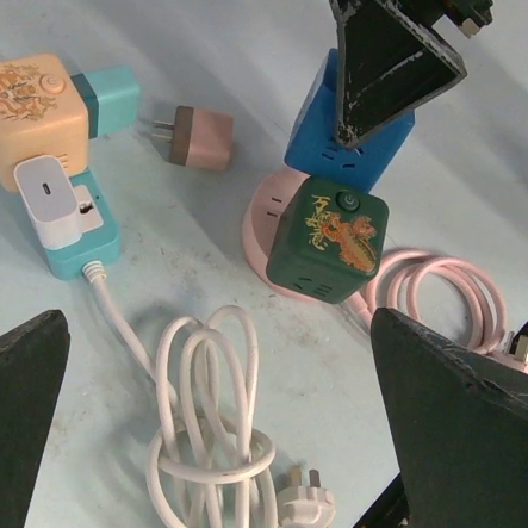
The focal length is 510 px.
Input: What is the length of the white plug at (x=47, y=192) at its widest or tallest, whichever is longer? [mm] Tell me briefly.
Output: My estimate is 55 millimetres.
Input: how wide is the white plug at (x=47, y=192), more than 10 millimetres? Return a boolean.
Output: True
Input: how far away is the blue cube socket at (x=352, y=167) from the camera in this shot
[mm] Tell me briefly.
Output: 319 millimetres.
